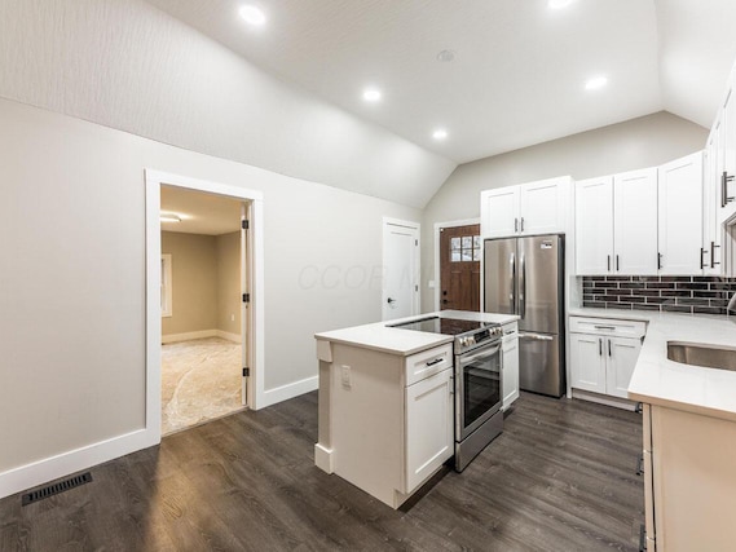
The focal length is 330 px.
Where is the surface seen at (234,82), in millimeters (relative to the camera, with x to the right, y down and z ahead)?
(-1071, -1573, 2714)

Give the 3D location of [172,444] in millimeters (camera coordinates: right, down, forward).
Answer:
(-1587, 1372, 2755)

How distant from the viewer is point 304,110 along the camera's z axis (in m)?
3.22

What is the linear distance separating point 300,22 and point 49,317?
2619mm

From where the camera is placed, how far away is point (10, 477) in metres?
2.16

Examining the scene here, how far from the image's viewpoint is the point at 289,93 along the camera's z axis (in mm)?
3015

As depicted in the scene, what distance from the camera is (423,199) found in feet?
17.6

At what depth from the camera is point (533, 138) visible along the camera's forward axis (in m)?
4.12

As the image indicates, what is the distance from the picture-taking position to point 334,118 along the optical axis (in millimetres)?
3469

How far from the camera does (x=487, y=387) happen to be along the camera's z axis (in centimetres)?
255

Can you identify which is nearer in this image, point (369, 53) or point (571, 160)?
point (369, 53)

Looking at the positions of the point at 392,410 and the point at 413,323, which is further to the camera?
the point at 413,323

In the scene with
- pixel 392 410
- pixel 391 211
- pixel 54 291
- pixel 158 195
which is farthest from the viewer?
pixel 391 211

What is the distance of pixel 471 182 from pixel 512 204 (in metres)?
1.25

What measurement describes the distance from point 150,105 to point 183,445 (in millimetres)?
2672

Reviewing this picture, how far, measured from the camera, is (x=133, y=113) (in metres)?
2.55

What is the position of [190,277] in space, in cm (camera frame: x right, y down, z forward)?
(-387, 3, 740)

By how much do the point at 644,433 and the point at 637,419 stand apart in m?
2.33

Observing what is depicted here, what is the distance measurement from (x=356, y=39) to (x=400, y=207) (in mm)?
2903

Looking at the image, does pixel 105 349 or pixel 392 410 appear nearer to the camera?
pixel 392 410

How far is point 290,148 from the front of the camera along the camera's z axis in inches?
136

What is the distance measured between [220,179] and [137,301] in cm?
129

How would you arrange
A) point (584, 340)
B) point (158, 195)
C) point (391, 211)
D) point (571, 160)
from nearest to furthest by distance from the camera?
point (158, 195)
point (584, 340)
point (571, 160)
point (391, 211)
